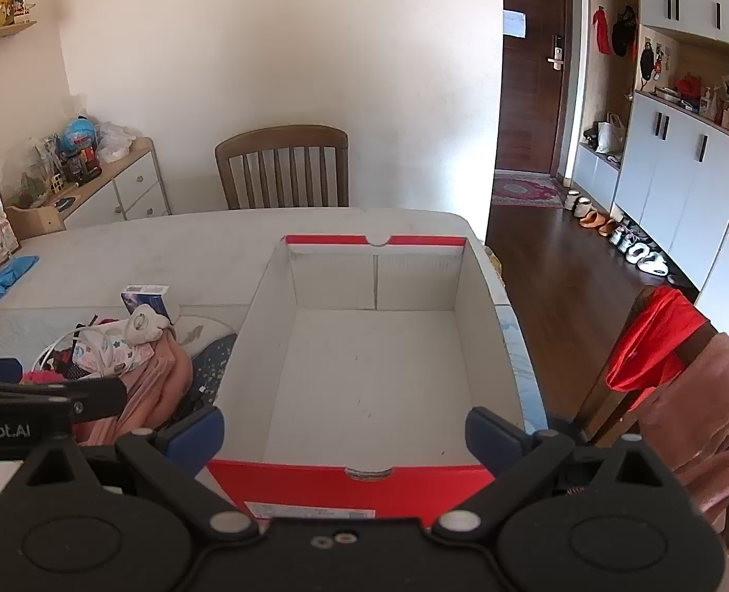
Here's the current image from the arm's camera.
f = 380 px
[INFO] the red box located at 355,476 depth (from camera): 21.2 cm
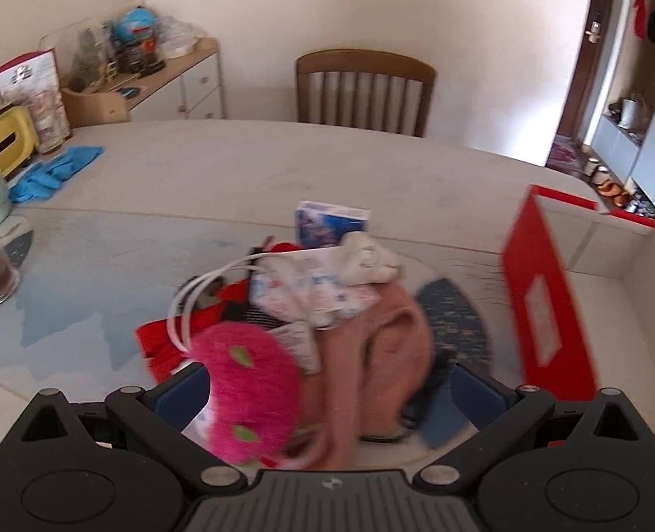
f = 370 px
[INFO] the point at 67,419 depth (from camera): 6.9 cm
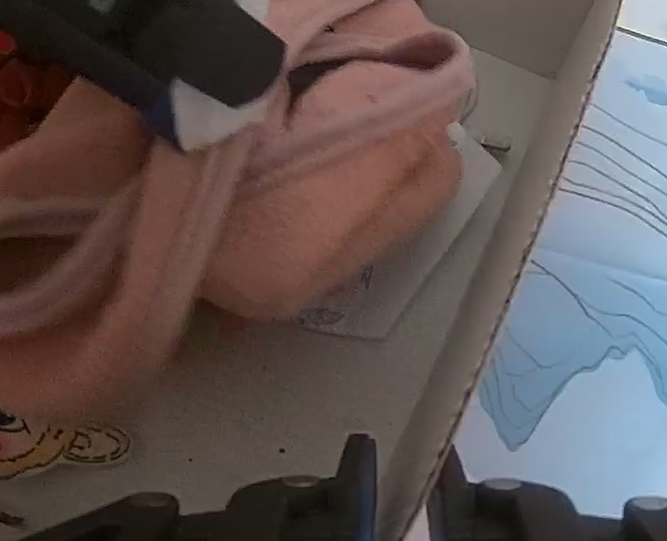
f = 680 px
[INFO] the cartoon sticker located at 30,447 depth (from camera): 21.0 cm
